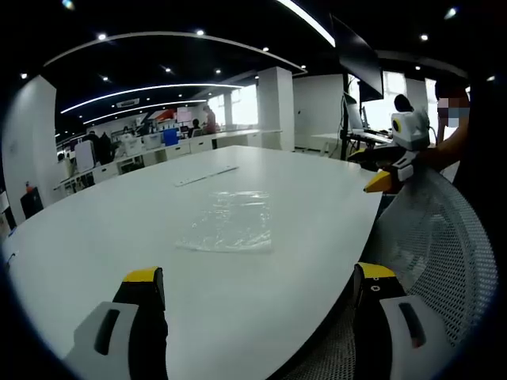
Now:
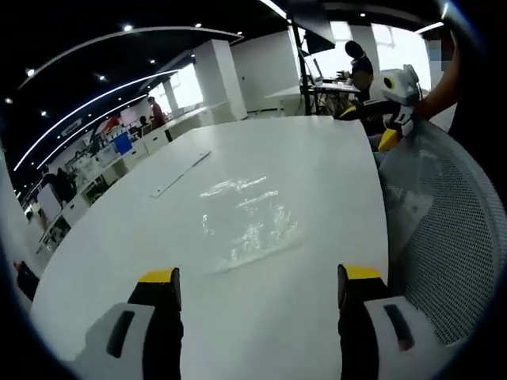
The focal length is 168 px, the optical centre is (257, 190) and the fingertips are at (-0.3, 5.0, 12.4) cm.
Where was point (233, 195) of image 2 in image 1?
[237, 202]
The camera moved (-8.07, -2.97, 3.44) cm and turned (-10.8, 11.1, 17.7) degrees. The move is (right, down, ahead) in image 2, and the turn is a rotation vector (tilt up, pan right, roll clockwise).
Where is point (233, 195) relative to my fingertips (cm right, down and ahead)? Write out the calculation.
In image 1: (237, 202)
Lens distortion: small
Corrected for the turn = (237, 202) rotated by (10.8, -11.1, -17.7) degrees = (203, 181)
Parallax in x = 203 - 233 = -30 px
Pixels from centre = 203 - 257 = -54 px
Depth = (focal length × move right - pixels from centre × move ahead) / parallax = (168 × (-8.07) - (-54) × 3.44) / (-30) = (-1355.76 - (-185.76)) / (-30) = -1170 / (-30) = 39.0 cm
Right of the camera ≈ -5.7 cm
Down from the camera ≈ 1.0 cm
From the fingertips = (right, down, depth) - fingertips = (-5.7, 1.0, 39.0) - (-0.3, 5.0, 12.4) = (-5.4, -4.0, 26.6) cm
Between the fingers? no
